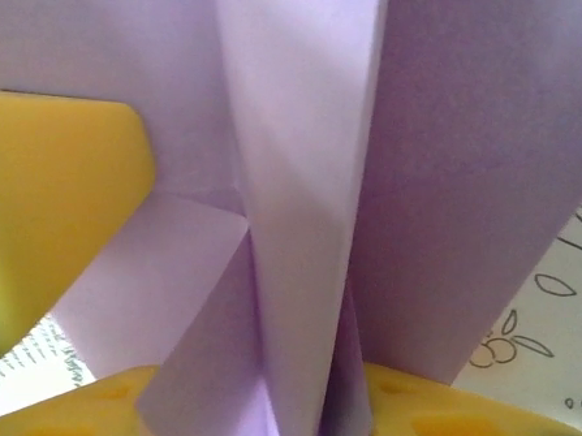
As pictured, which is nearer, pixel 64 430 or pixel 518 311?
pixel 64 430

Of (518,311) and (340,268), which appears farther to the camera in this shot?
(518,311)

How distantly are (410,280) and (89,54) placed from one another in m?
0.068

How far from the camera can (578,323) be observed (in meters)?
0.093

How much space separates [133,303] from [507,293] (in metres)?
0.070

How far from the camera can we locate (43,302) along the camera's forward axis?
66 millimetres

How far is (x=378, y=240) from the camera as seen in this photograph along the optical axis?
0.091 m

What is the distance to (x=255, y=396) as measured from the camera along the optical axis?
98 millimetres

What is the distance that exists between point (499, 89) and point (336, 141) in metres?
0.035

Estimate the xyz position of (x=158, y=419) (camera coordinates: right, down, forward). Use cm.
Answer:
(-2.0, 3.1, 7.7)

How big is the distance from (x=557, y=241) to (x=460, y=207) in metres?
0.018

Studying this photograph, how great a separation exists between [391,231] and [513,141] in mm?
24

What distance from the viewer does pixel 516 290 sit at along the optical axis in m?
0.095

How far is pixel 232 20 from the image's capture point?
0.076 metres

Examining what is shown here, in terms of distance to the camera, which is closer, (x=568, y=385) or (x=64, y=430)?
(x=64, y=430)

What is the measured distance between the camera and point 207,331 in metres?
0.085

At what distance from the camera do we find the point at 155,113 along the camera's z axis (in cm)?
8.6

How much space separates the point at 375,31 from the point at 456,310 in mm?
56

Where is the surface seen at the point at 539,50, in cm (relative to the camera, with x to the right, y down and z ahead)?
(3.9, -2.6, 8.1)

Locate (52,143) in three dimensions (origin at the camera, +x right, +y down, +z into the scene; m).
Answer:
(-0.033, -0.010, 0.068)

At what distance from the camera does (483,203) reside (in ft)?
0.288
